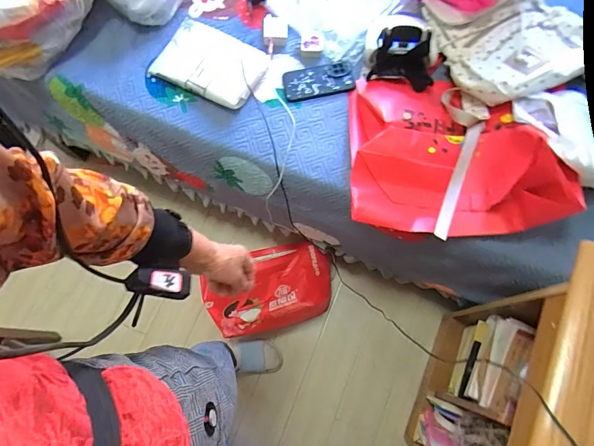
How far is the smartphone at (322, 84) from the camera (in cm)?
90.2
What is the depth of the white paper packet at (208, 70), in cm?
90.3
